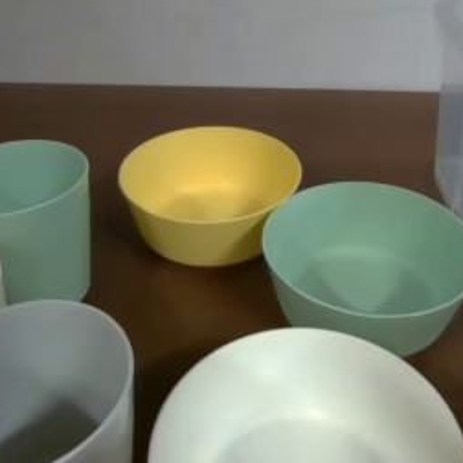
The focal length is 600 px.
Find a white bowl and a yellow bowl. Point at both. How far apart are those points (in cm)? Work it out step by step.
White bowl: at (304, 423), depth ≈ 27.5 cm
Yellow bowl: at (206, 177), depth ≈ 44.6 cm
Gap in the image plane ≈ 13.1 cm
Depth gap = 44.6 − 27.5 = 17.1 cm
Total distance = √(gap in the image plane² + depth gap²) = √(13.1² + 17.1²) = 21.5 cm
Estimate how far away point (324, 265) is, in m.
0.383
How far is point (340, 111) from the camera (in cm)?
58.5
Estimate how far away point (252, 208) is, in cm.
43.4
